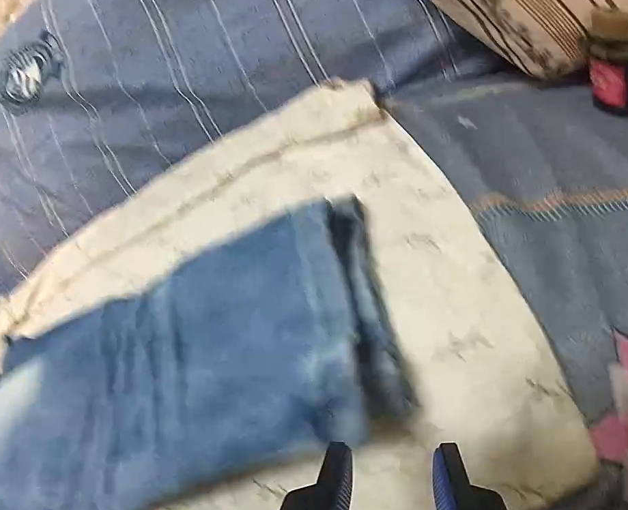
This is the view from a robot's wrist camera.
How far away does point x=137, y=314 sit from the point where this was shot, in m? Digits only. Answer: 0.294
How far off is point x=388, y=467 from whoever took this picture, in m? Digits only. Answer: 0.166
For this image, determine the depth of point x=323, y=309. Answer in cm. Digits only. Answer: 21.7
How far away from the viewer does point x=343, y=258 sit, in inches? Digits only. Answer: 9.6
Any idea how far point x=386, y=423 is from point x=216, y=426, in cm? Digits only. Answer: 8.6
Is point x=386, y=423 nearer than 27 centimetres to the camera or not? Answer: yes
